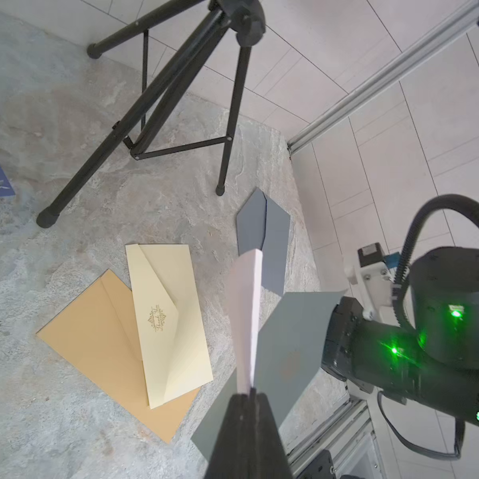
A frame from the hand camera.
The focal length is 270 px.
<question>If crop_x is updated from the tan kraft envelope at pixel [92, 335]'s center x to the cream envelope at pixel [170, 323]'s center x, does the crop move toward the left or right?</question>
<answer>right</answer>
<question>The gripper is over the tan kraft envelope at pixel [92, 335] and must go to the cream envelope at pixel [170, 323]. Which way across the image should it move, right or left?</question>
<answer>right</answer>
